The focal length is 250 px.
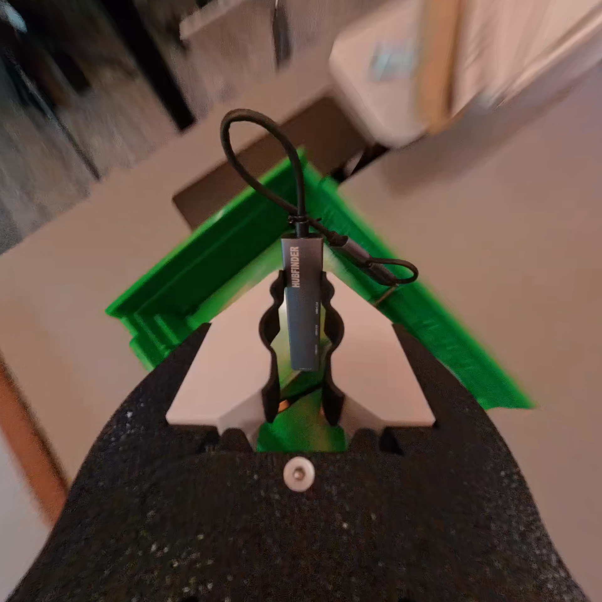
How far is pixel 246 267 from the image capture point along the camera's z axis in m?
0.312

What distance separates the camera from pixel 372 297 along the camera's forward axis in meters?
0.300

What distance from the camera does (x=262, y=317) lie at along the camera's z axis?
9.8 cm

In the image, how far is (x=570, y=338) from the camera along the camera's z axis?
11.61 inches

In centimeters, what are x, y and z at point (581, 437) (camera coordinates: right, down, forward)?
(31.3, 15.3, 28.3)

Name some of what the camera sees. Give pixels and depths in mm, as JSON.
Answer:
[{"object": "slim grey USB hub", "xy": [303, 303], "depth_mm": 148}, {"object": "green plastic bin", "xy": [202, 260], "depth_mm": 239}]

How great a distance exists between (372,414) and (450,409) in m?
0.021

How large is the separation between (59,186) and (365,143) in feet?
4.663

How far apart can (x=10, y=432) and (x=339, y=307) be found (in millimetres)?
403

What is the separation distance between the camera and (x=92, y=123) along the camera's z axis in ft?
3.725

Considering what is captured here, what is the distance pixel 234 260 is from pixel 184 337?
0.100 metres

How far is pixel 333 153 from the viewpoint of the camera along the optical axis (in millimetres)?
324

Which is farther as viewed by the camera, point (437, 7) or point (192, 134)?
point (192, 134)

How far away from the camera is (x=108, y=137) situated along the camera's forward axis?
1.126 m

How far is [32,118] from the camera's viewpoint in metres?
1.149

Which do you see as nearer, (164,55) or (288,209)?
(288,209)

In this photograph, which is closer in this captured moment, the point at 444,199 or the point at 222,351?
the point at 222,351

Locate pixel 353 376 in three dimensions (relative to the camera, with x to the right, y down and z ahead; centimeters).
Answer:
(1.6, 2.2, 7.5)
